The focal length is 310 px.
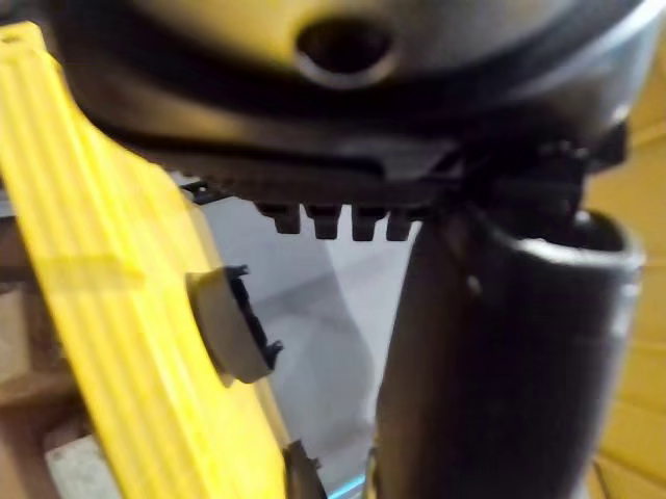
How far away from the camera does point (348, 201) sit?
0.064 m

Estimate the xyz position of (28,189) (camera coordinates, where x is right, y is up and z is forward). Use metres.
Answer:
(-0.200, 0.049, 0.193)

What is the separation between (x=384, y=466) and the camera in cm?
7.5

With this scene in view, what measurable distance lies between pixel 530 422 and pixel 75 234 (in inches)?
10.06

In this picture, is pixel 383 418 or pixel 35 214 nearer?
pixel 383 418

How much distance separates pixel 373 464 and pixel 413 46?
0.095 metres

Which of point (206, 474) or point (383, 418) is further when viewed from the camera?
point (206, 474)

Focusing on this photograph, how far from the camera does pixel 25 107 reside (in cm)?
19.5

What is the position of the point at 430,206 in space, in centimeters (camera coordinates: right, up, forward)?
(1.7, 1.2, 6.1)

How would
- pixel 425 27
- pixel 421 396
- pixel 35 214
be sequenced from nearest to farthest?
pixel 425 27 → pixel 421 396 → pixel 35 214

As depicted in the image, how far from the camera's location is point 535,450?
0.049m

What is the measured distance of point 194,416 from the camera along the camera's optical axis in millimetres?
217

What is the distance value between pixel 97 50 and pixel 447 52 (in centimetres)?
4.7

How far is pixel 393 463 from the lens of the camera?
0.072 metres

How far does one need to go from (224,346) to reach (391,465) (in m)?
0.274

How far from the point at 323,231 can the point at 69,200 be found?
19.2cm

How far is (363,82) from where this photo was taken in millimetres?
43

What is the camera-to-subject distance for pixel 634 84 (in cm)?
4.4

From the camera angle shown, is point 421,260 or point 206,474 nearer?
point 421,260

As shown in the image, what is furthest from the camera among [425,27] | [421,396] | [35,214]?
[35,214]

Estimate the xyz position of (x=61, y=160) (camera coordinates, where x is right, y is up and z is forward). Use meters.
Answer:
(-0.184, 0.070, 0.200)

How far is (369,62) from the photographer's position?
4.2cm

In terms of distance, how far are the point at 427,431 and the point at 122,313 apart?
213 millimetres
